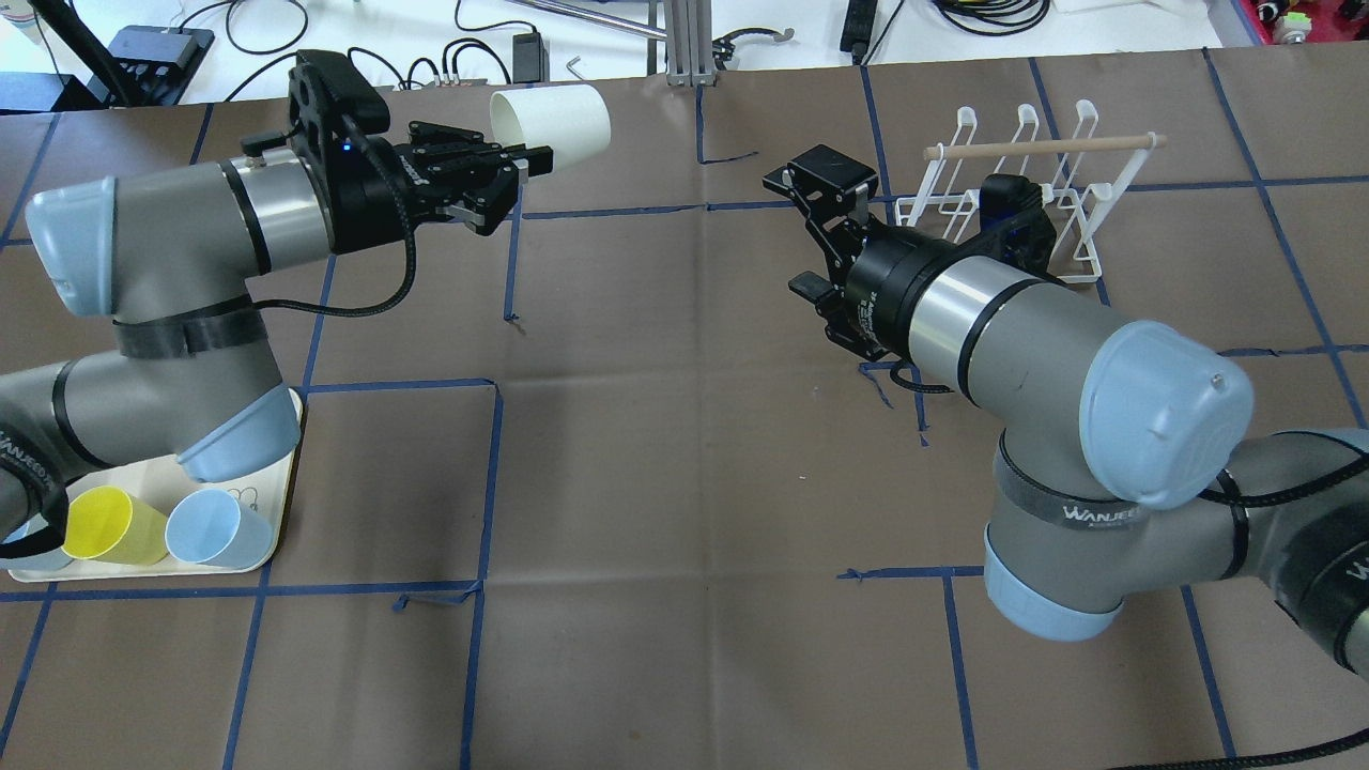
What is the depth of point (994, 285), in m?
0.39
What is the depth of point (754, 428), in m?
0.86
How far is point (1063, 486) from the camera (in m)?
0.37
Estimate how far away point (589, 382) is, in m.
0.89
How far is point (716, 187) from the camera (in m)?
0.99
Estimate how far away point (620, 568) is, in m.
0.80
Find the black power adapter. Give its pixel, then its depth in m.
(531, 56), 1.208 m
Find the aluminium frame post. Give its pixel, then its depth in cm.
(689, 22), 97.0 cm
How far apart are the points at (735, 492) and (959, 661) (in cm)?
28.0
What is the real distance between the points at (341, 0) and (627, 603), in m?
1.17
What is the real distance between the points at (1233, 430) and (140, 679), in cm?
96.8
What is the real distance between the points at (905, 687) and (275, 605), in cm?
66.1
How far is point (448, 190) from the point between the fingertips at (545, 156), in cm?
10.5
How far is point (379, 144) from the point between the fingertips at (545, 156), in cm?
13.9
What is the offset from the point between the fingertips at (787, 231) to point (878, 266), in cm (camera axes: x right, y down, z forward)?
3.7, 4.7, -12.8
